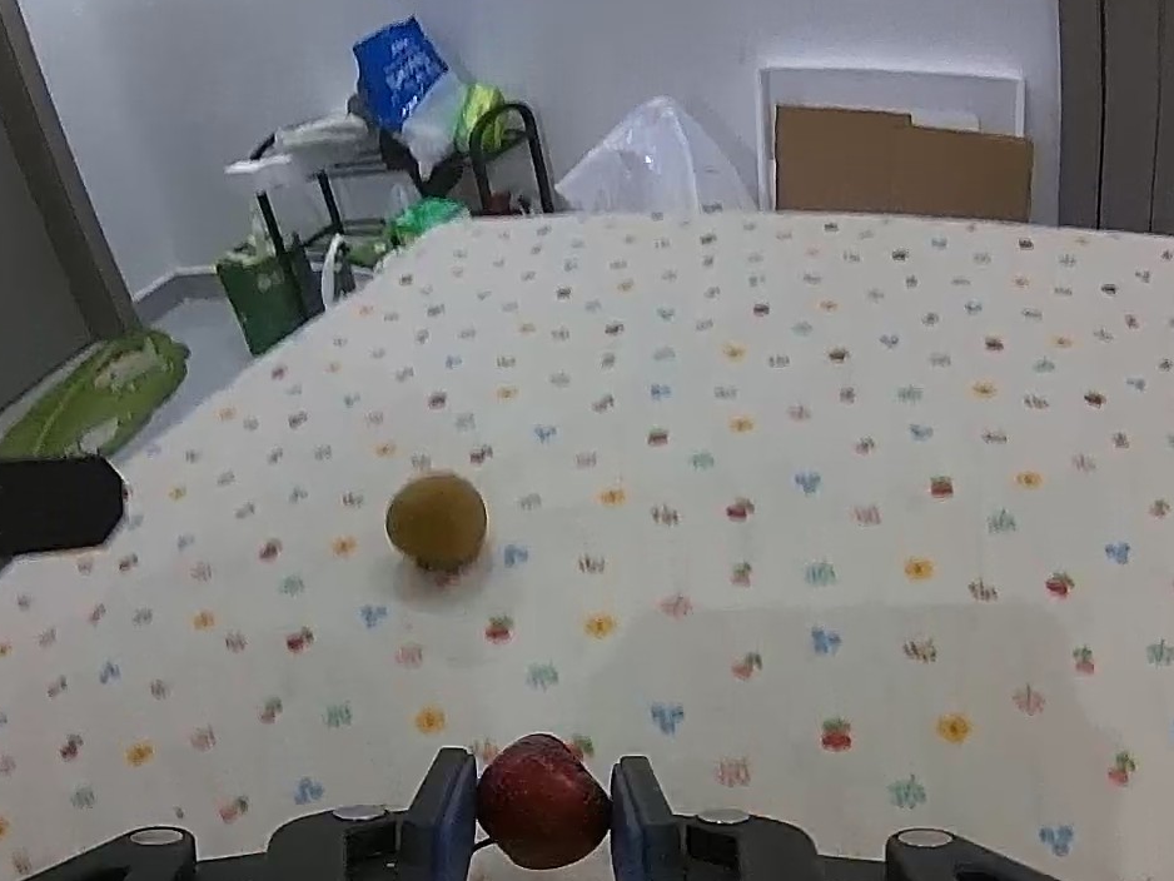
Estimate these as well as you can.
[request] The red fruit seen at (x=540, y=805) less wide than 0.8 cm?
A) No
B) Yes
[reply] A) No
